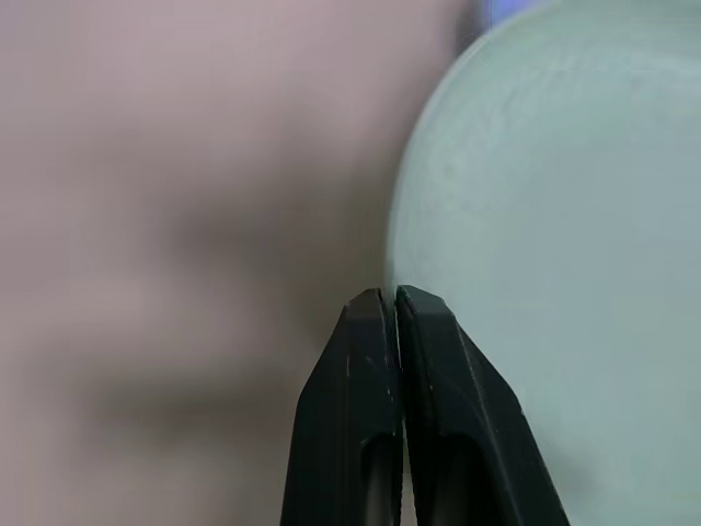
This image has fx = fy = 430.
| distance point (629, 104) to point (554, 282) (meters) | 0.071 |
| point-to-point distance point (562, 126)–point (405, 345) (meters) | 0.102 |
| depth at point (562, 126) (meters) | 0.138 |
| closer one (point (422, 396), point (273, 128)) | point (422, 396) |
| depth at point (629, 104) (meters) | 0.145 |
